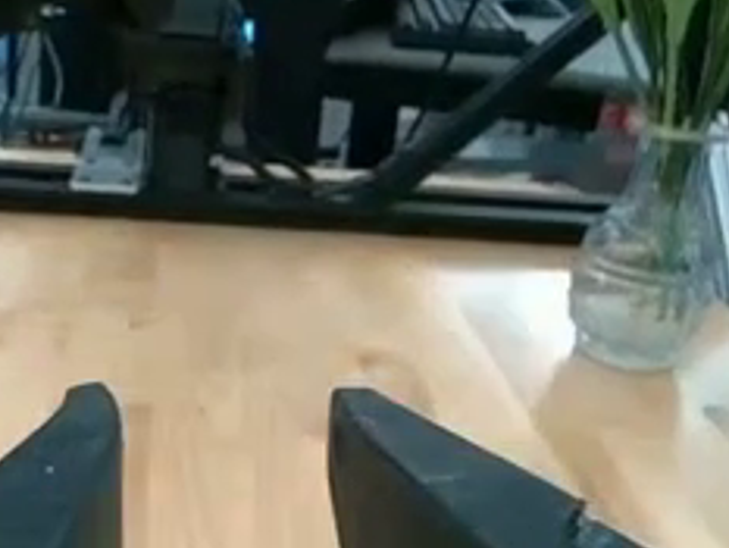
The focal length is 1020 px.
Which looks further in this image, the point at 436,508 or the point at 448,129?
the point at 448,129

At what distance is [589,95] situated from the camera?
1.140m

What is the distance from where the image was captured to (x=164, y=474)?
423 millimetres

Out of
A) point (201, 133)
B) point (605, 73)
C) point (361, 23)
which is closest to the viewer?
point (201, 133)

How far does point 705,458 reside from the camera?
1.683 feet

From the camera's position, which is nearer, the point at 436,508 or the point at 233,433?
the point at 436,508

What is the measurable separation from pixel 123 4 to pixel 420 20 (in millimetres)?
831

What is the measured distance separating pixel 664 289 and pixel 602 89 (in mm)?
589

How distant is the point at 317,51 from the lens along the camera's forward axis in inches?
46.68

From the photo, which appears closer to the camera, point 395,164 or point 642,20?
point 642,20

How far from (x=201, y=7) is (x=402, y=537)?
0.647 metres

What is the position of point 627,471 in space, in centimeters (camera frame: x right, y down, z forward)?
(11.4, 8.9, 49.1)

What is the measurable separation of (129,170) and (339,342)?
280 mm

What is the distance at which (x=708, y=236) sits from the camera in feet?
1.962

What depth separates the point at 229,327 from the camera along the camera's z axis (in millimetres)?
578

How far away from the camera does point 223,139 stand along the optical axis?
2.504 feet

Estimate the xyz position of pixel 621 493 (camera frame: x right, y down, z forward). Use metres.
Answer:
(0.107, 0.095, 0.472)

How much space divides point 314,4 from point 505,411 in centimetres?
74.8

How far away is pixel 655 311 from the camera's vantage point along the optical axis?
1.914ft

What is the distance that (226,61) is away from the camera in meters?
0.704

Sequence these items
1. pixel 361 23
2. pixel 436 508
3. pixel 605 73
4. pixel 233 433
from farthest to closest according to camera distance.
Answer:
1. pixel 361 23
2. pixel 605 73
3. pixel 233 433
4. pixel 436 508

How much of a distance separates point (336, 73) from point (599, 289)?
662 millimetres

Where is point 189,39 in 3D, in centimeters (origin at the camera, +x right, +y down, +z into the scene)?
(-12.1, -16.2, 69.1)
